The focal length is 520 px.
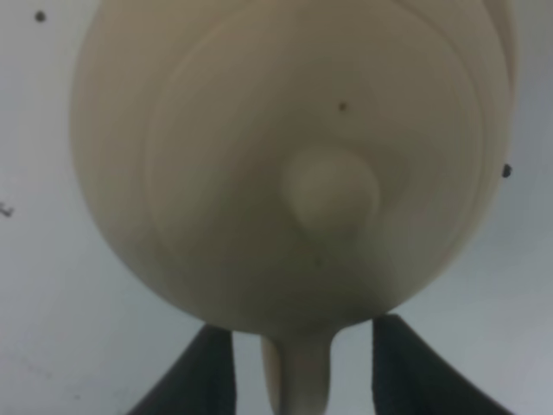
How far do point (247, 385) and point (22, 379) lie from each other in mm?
76

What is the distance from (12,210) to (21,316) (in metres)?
0.04

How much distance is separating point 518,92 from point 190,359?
116mm

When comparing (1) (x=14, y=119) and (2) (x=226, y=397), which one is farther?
(1) (x=14, y=119)

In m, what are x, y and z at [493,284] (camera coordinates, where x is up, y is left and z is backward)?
(-0.025, -0.070, -0.174)

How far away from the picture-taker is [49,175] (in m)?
0.15

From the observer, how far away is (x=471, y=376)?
18.7cm

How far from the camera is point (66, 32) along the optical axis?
13.9 centimetres

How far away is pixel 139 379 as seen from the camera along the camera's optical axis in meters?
0.18

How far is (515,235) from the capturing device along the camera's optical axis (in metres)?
0.17

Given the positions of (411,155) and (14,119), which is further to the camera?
(14,119)

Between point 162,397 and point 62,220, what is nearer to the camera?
point 162,397

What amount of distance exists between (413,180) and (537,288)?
10.6cm

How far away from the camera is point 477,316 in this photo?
7.01 inches

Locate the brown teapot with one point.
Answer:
(285, 165)

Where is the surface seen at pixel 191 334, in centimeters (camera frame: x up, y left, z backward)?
(-4.2, 2.9, -17.5)

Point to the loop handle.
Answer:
(298, 384)

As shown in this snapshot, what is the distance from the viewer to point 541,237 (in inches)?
6.62

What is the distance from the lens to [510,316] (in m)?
0.18
